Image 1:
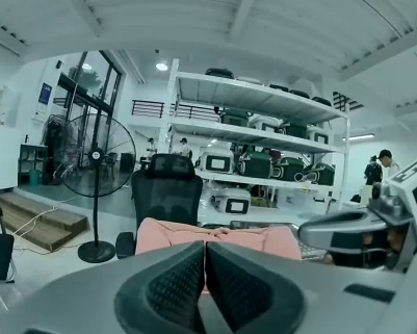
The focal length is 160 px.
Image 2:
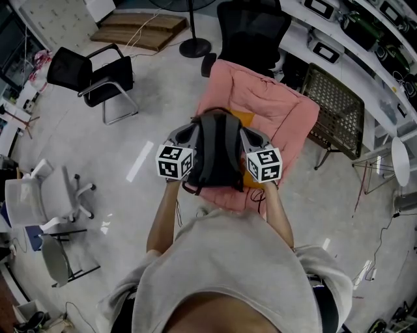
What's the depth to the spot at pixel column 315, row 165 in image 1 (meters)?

1.60

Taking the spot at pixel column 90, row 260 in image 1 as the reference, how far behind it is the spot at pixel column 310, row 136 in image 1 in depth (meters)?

0.40

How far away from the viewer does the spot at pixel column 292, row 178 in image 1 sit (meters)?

1.56

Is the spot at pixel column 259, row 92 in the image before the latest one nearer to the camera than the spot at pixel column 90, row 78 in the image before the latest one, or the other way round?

spot at pixel column 259, row 92 in the image before the latest one

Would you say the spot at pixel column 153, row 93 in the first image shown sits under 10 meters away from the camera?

Yes.

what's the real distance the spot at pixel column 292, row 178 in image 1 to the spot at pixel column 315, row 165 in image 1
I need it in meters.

0.37

